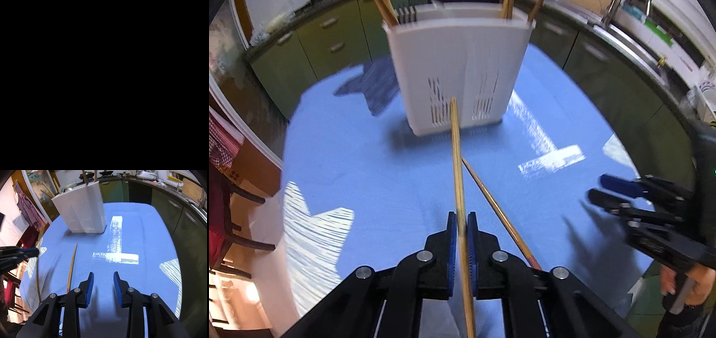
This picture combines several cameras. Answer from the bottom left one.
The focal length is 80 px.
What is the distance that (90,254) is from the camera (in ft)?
0.730

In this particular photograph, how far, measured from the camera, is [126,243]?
0.723ft

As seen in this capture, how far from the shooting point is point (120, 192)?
1251 mm

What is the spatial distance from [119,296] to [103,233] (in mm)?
216

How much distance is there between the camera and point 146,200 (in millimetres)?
712

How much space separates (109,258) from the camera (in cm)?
20.4

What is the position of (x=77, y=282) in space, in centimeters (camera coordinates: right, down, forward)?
(-6.3, 7.0, 18.4)

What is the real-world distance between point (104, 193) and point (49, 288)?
5.465 ft

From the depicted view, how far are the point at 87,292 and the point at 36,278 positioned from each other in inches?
10.63

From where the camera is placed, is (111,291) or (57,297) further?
(111,291)

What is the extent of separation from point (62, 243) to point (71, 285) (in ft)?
0.567

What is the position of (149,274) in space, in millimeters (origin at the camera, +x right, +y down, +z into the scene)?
(105, 46, 161)

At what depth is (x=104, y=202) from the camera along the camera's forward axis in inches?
56.15

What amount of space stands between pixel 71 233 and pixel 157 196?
81.9cm

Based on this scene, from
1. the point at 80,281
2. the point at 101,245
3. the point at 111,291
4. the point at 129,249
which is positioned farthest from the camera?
the point at 101,245

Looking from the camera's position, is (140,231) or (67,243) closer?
(140,231)

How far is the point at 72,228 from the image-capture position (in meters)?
0.272

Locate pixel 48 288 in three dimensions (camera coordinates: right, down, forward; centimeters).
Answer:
(-16.3, 10.3, 18.4)

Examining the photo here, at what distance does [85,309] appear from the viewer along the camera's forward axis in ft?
0.472

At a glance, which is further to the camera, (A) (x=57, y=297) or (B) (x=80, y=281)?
(B) (x=80, y=281)

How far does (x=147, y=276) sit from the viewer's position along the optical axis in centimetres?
15.9

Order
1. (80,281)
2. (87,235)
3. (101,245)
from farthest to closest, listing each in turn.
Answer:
(87,235) → (101,245) → (80,281)

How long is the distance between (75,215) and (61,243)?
123mm
